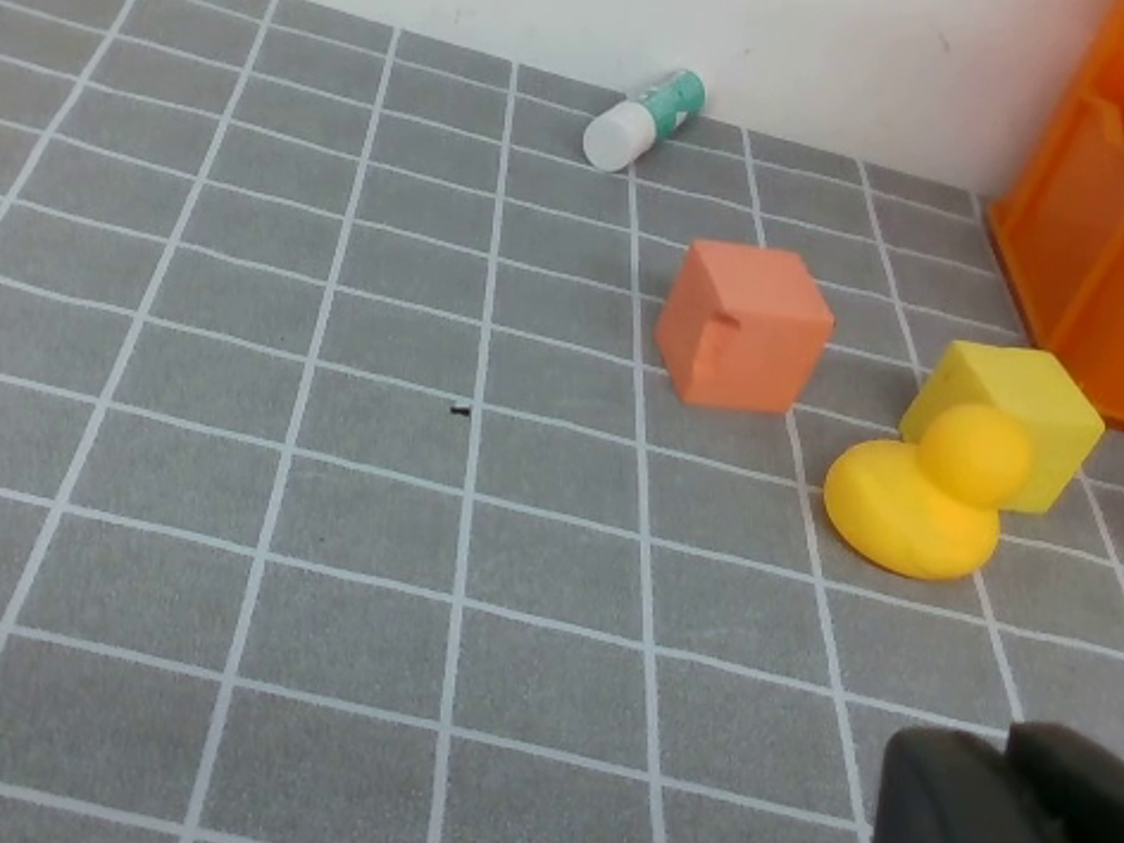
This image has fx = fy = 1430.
(1) Straight-line distance, the yellow cube seen at [1018, 379] to the orange cube seen at [741, 332]?
Solution: 7.9 cm
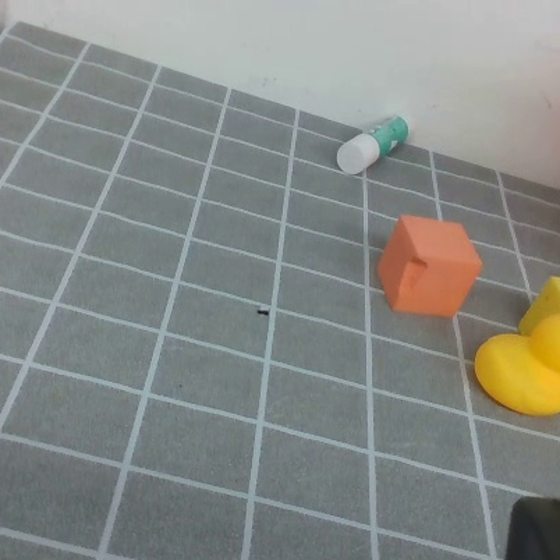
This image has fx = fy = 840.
(2) Straight-line distance, the orange cube seen at [428, 268] to the yellow duck seen at [527, 372]?
Solution: 7.3 cm
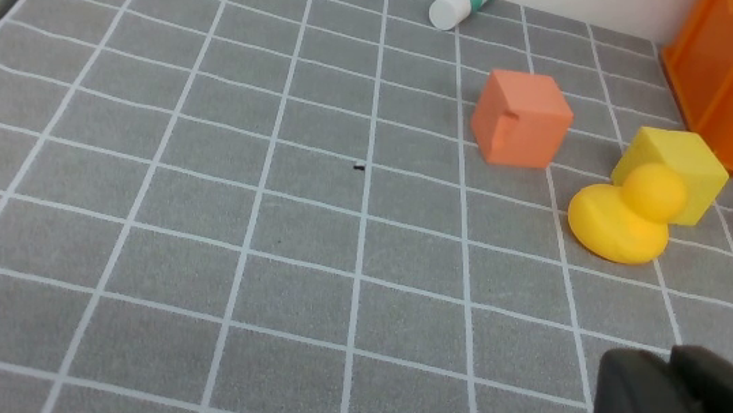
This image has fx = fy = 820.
(3) Straight-line distance, the orange cube seen at [522, 120] to the yellow cube seen at [679, 149]?
Solution: 7.8 cm
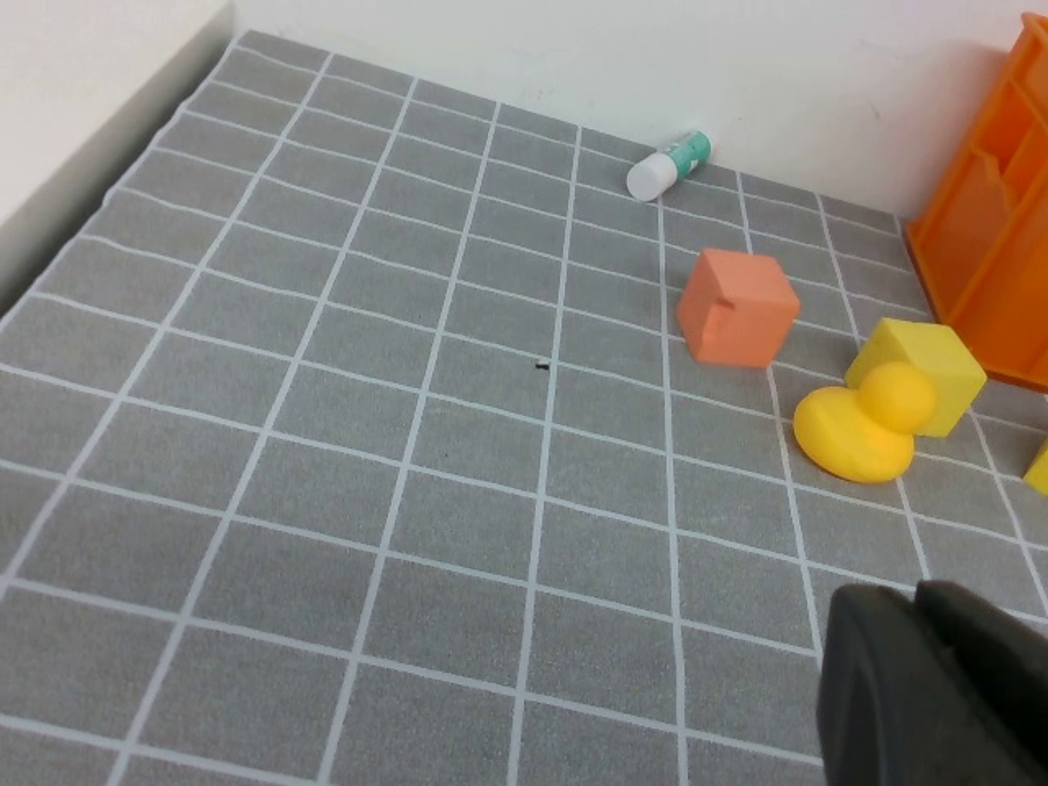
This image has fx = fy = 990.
(4) Straight-line distance, the orange cube seen at [740, 307] to the yellow duck seen at [857, 433]?
Solution: 7.4 cm
